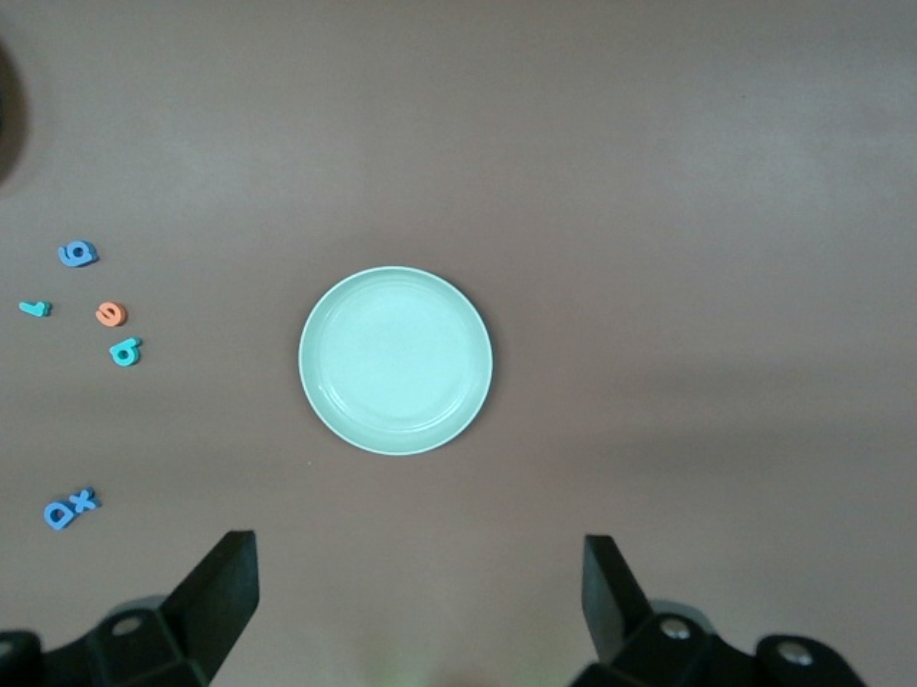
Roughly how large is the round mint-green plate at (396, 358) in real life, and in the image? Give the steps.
Actual size ≈ 19.8 cm
Edges: (300, 360), (492, 360)
Size in pixels = 492 - 300 = 192 px
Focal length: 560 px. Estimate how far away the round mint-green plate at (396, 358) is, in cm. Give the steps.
Distance from the camera = focal length * actual size / size in pixels = 560 * 19.8 / 192 = 57.8 cm
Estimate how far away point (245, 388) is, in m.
0.60
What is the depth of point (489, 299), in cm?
58.0
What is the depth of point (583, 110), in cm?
54.4
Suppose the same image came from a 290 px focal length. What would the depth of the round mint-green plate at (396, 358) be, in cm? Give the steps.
Distance from the camera = focal length * actual size / size in pixels = 290 * 19.8 / 192 = 29.9 cm
